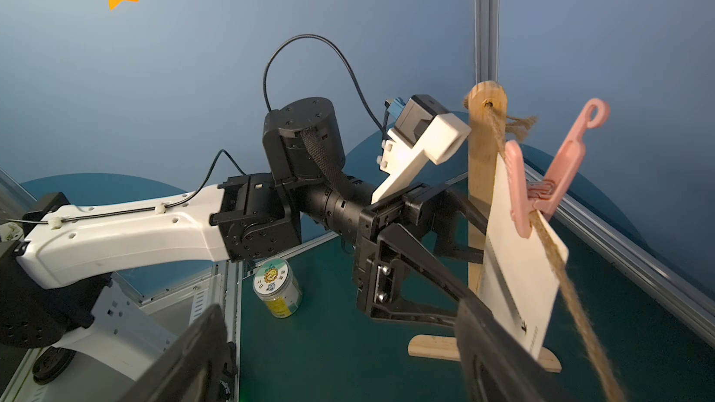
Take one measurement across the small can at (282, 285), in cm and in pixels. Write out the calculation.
Real size ≈ 7.9 cm
Opposite edges: (259, 297), (295, 279)
Size in pixels = √((295 - 259)² + (297 - 279)²) = 40 px
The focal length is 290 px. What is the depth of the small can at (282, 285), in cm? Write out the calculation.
Depth = focal length · real size / size in pixels = 290 · 7.9 / 40 = 57.3 cm
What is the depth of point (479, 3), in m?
0.584
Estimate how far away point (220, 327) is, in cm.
8.0
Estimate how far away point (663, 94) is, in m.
0.382
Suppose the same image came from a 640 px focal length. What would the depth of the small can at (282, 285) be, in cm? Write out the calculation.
Depth = focal length · real size / size in pixels = 640 · 7.9 / 40 = 126.4 cm
